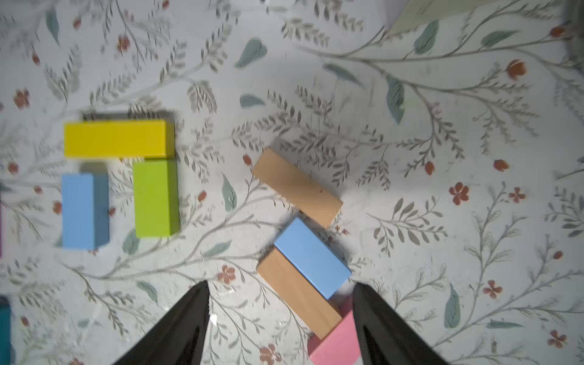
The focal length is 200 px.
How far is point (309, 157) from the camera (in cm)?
17.9
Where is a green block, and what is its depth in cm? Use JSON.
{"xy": [155, 172], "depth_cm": 17.0}
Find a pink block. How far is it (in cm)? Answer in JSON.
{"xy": [337, 350], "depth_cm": 16.6}
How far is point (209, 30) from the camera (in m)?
0.182
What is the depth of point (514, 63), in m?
0.169
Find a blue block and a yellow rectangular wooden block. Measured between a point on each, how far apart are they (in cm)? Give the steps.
Blue block: at (301, 246), depth ≈ 16.6 cm
Yellow rectangular wooden block: at (108, 138), depth ≈ 17.2 cm
Difference across the image ≈ 18.2 cm
Depth difference = 17.2 - 16.6 = 0.6 cm
Total distance = √(difference across the image² + depth difference²) = √(18.2² + 0.6²) = 18.2 cm
